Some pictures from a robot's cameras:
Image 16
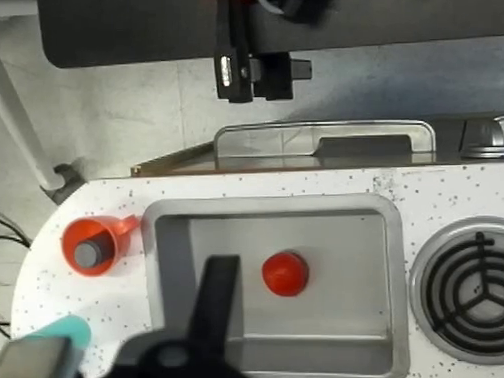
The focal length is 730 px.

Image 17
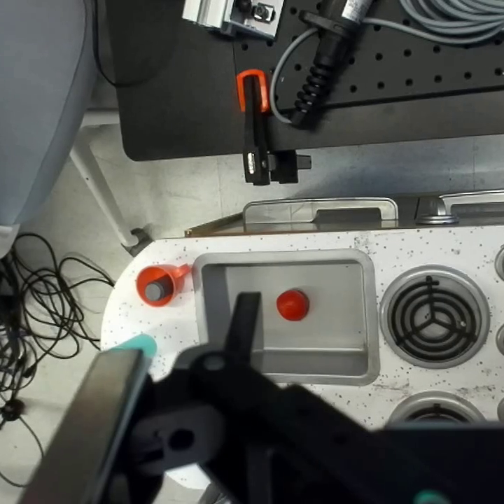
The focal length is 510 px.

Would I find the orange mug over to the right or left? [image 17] left
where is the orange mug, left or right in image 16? left
